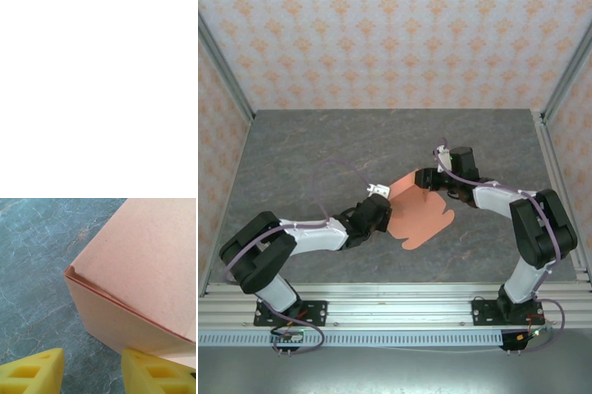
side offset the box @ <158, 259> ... 1.1 inches to the right.
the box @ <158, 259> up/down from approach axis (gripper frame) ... 2.2 inches up.
